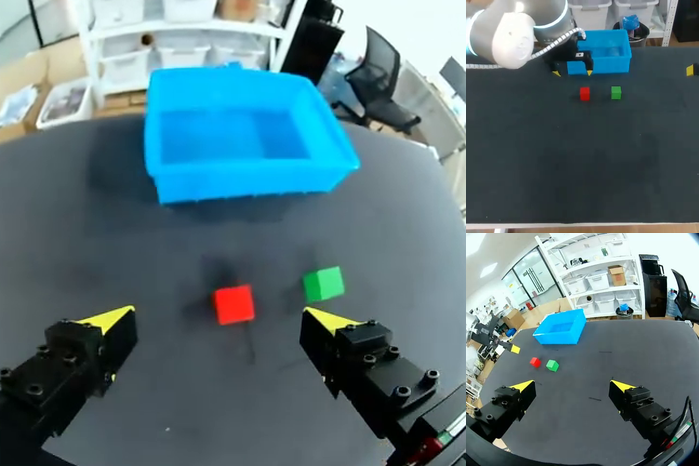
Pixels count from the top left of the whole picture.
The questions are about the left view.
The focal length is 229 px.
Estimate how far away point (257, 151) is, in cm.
28.9
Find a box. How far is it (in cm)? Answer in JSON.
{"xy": [241, 144], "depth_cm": 29.0}
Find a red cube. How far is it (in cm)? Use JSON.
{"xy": [233, 304], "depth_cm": 18.8}
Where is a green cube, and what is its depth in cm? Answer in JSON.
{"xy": [324, 282], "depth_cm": 20.8}
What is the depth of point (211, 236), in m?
0.239
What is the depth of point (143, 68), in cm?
104.3
